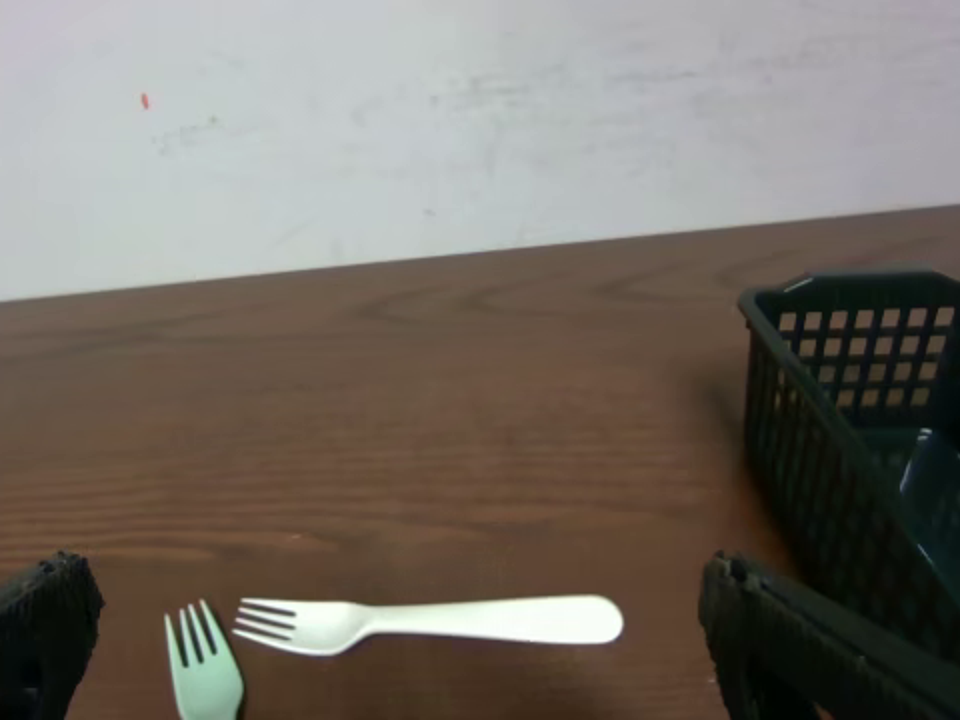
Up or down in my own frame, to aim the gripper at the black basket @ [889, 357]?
Down
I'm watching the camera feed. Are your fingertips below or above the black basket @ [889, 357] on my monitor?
Below
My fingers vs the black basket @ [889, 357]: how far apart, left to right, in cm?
25.4cm to the right
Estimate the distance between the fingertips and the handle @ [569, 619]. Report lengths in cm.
About 20.5cm
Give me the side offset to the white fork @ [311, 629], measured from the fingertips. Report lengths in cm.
3.5cm to the left
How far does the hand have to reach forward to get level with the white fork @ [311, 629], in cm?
About 12.9cm
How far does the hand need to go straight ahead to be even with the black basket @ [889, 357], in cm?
About 22.6cm
